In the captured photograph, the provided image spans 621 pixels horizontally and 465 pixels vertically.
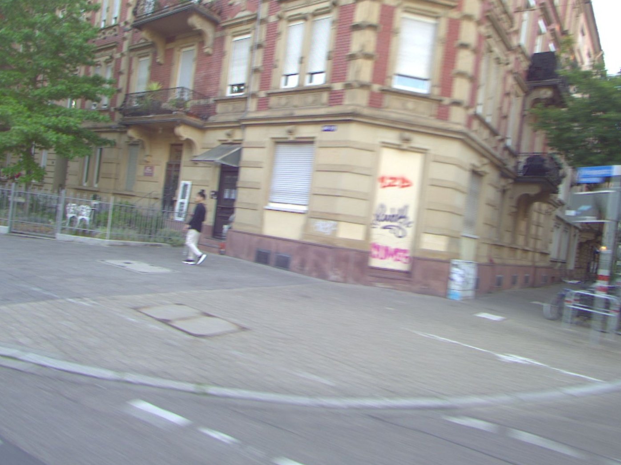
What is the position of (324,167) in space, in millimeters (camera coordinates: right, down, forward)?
(398, -1712, 11992)

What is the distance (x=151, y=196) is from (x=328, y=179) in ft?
28.0

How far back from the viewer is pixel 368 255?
11.5 metres

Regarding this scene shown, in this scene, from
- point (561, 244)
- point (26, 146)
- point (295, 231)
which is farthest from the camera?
point (561, 244)

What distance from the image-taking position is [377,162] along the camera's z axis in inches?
461

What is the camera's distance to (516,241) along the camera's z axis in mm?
18777

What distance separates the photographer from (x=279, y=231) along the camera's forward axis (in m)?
13.0

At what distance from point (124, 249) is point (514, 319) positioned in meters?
10.7

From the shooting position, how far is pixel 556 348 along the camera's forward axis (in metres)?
7.60

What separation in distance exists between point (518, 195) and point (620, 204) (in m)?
9.60

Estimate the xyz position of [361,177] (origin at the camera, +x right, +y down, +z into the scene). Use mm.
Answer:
(1366, -1409, 11637)

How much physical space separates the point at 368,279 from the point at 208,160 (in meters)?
6.17

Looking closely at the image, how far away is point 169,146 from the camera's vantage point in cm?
1704

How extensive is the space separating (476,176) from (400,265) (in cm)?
437

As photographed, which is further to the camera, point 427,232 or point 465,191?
point 465,191

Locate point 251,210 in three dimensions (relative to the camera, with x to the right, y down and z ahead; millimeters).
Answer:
(-1815, -652, 13632)

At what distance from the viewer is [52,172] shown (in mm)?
22808

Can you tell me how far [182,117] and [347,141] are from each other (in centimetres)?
614

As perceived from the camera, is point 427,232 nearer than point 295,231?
Yes

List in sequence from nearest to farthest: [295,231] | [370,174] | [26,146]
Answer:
[370,174], [295,231], [26,146]

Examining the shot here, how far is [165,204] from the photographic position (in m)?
17.0

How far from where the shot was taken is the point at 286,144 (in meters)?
13.2

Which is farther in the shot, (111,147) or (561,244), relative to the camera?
(561,244)
